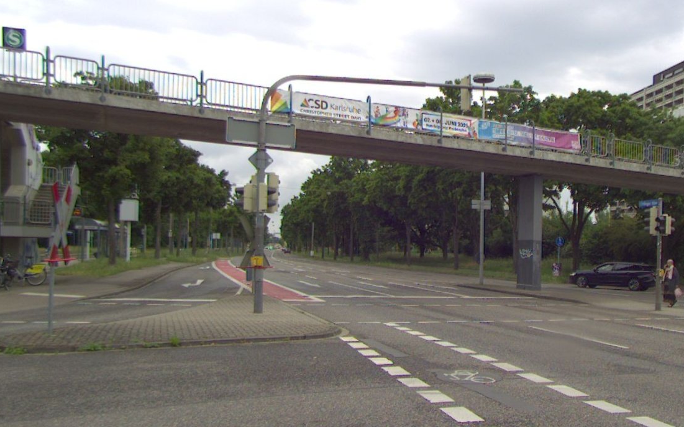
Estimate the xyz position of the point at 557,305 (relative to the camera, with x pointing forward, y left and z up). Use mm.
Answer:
(15589, -5712, -2324)

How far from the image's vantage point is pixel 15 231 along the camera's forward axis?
2394 centimetres

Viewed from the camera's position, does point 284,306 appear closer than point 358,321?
No

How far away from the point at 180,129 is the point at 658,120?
2971 cm

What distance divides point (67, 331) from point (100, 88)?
12.0 metres

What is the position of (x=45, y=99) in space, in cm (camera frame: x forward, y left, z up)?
(2001, 893, 330)

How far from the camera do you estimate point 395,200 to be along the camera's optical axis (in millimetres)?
74177

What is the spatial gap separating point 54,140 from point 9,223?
656 inches

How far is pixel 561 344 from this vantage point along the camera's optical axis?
855cm

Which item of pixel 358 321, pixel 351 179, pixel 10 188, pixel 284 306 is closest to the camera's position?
pixel 358 321

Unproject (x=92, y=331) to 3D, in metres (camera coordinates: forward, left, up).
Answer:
(8.84, 3.42, -1.59)

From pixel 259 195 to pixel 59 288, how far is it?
7104 millimetres

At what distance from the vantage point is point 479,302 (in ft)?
51.5

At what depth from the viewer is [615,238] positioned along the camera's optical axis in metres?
52.6

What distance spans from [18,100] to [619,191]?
33024mm

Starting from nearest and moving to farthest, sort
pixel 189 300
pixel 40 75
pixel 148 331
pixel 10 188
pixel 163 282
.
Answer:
pixel 148 331 < pixel 189 300 < pixel 40 75 < pixel 163 282 < pixel 10 188

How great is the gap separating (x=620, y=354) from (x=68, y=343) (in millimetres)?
7190

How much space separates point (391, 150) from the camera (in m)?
23.9

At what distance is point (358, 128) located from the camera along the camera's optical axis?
2185 centimetres

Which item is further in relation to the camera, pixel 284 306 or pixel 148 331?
pixel 284 306

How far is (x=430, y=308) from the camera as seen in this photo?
13.7 metres

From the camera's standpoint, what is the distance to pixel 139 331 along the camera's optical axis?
9.05 m

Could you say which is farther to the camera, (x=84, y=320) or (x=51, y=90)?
(x=51, y=90)
